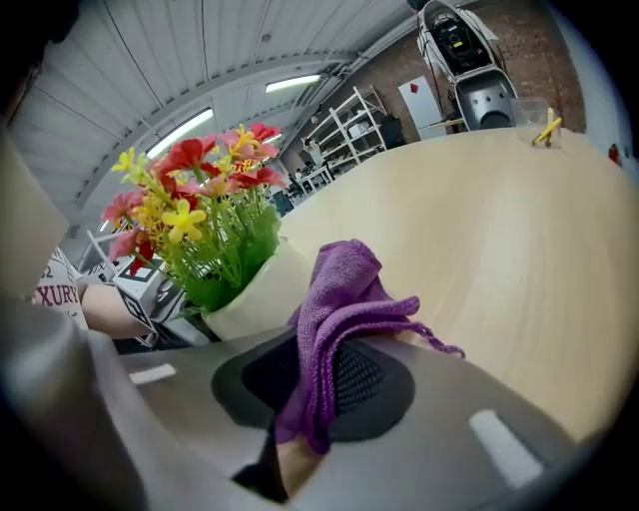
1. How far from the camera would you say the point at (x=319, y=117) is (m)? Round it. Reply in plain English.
The camera is separated from the point at (x=319, y=117) by 3.6 m.
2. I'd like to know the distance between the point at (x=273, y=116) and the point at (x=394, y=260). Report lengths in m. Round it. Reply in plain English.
The segment joining the point at (x=273, y=116) and the point at (x=394, y=260) has a length of 5.1 m.
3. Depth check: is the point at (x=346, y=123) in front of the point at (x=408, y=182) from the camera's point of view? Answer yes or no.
no
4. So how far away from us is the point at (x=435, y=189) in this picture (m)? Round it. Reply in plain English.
The camera's distance to the point at (x=435, y=189) comes out to 0.2 m.
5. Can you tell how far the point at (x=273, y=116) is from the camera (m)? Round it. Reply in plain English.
In camera coordinates, the point at (x=273, y=116) has a depth of 3.3 m.
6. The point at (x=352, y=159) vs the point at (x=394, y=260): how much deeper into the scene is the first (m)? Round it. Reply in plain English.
How much farther the point at (x=352, y=159) is than the point at (x=394, y=260) from the camera: 3.8 m.
